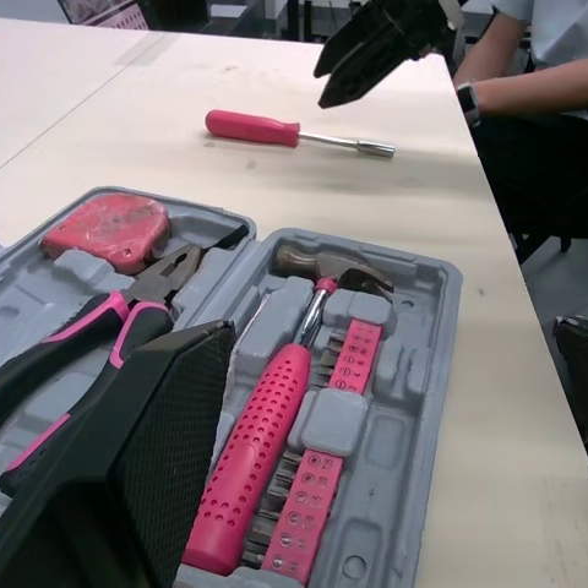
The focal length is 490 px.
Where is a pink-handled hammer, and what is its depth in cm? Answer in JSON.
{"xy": [273, 429], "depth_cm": 19.7}
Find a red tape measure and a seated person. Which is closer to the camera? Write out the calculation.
Red tape measure: at (103, 230), depth ≈ 28.0 cm
Seated person: at (581, 60), depth ≈ 80.6 cm
Comparison: 28.0 < 80.6
Closer to the camera: red tape measure
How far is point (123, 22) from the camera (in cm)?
87.8
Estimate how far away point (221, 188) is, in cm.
36.8
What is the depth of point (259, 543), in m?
0.169
